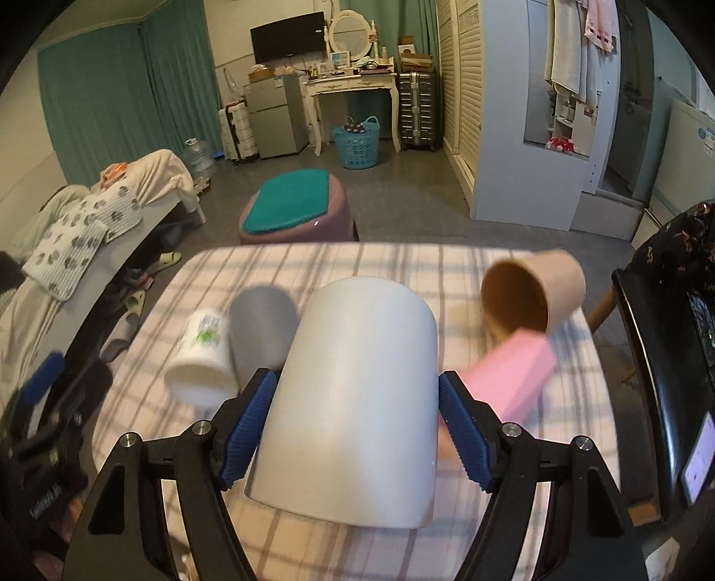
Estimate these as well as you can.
Out of point (x=260, y=314) and point (x=359, y=73), closest to the camera is point (x=260, y=314).
In this image, the depth of point (x=213, y=88) is roughly 80 inches.
Of the pair point (x=443, y=316) and point (x=313, y=127), the one farther out is point (x=313, y=127).
Between point (x=136, y=288) and point (x=405, y=506), the object deeper in the scene is point (x=136, y=288).
From point (x=313, y=127) to point (x=443, y=316) it is 96 inches.
